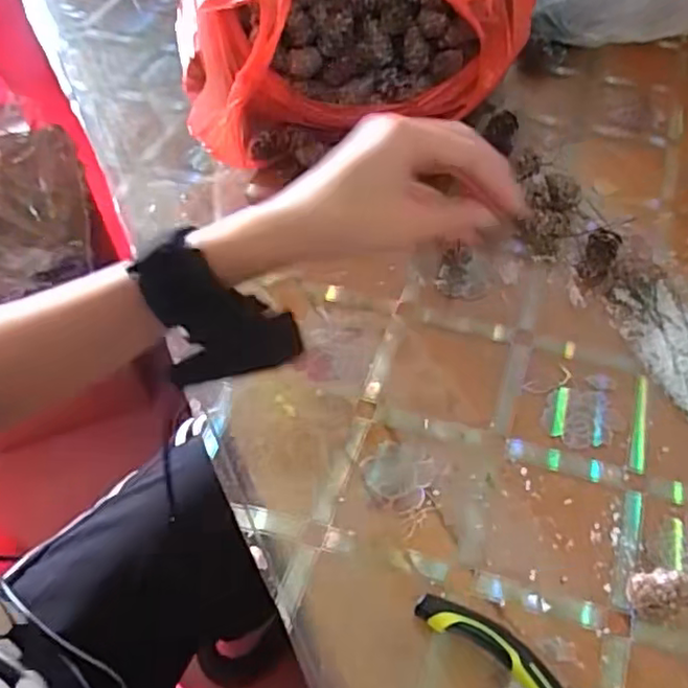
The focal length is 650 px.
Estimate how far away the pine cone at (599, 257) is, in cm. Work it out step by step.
Endpoints: (607, 228), (590, 286)
Real size ≈ 4.5 cm
Size in the image = √((607 − 590)² + (286 − 228)²) = 60 px
Distance = focal length × real size / size in the image = 650 × 4.5 / 60 = 48.8 cm
